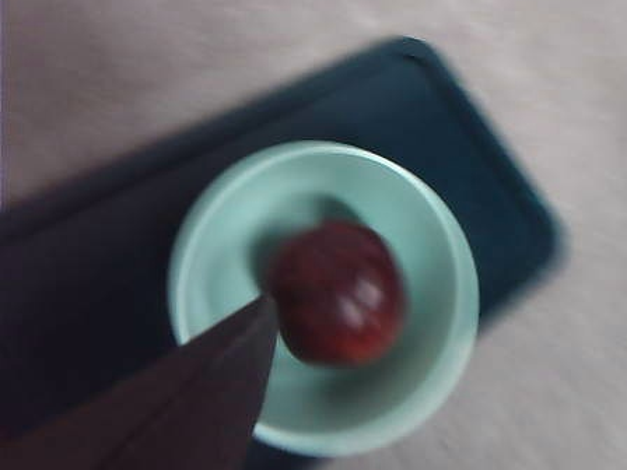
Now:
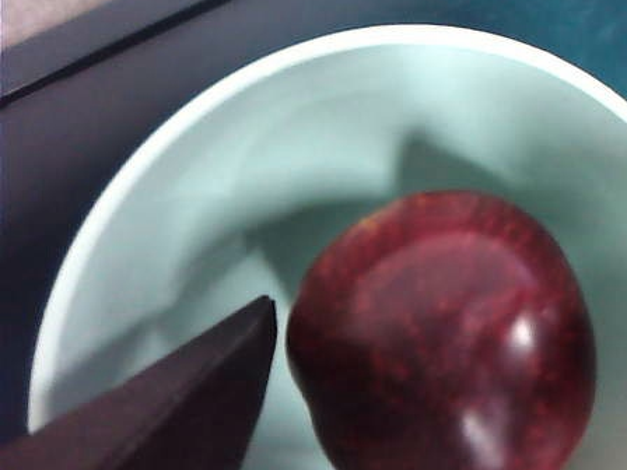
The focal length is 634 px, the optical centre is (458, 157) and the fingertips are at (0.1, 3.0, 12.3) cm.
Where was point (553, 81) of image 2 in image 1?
[390, 173]
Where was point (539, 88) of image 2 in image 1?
[385, 177]
